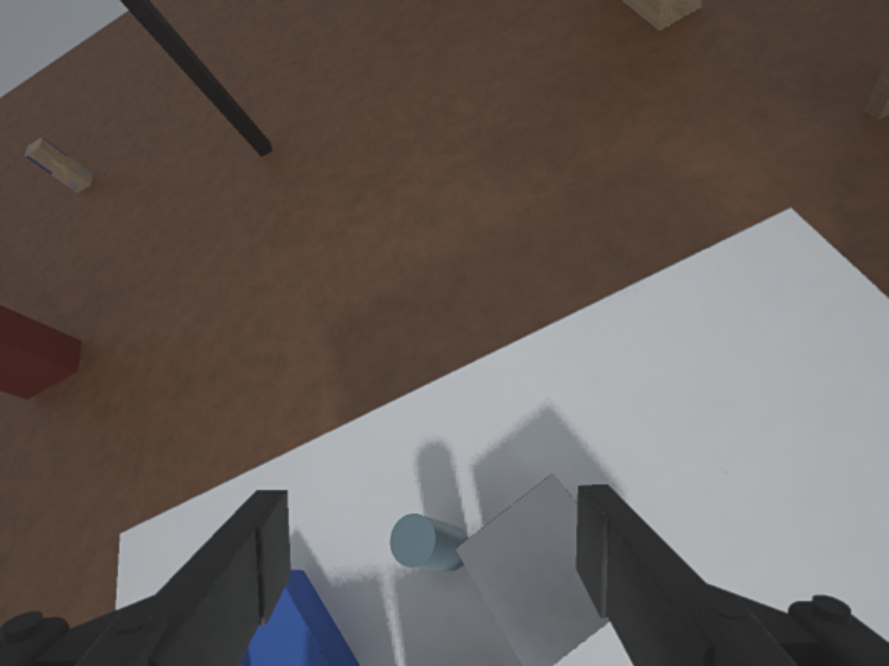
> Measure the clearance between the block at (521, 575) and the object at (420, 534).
12 millimetres.
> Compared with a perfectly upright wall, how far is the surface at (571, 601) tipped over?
90 degrees.
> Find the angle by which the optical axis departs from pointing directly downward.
34 degrees.
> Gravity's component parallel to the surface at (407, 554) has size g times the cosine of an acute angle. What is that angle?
90 degrees.
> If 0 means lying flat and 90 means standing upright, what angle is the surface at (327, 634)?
90 degrees.
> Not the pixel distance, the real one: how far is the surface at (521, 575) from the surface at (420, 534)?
57 millimetres.
